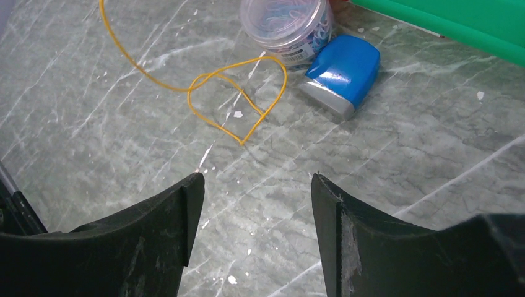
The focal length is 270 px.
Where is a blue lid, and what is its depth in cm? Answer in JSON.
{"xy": [343, 69], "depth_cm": 18.6}
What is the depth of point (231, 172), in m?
0.238
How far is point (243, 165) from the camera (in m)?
0.234
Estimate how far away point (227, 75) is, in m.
0.254
